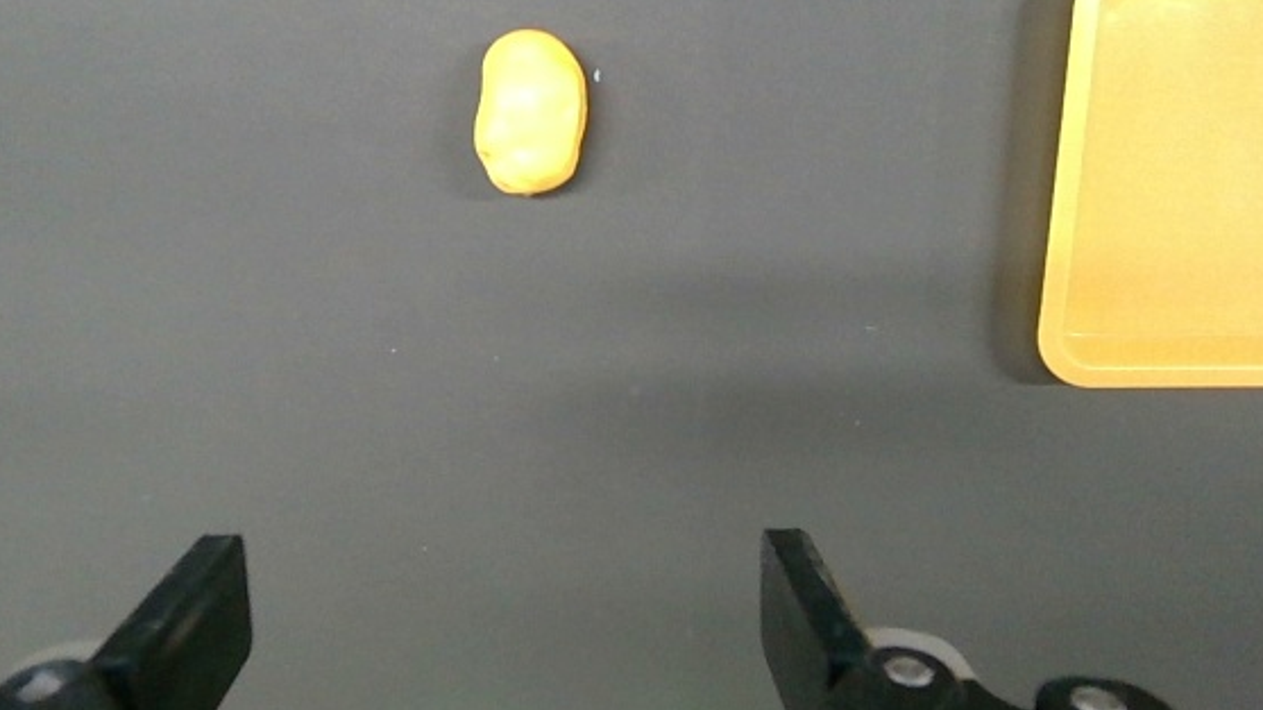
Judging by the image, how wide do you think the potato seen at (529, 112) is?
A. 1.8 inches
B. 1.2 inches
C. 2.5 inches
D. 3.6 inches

C.

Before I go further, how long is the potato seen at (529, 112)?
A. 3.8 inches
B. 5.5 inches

A.

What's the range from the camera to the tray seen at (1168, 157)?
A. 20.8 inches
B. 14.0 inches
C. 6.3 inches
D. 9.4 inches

A.

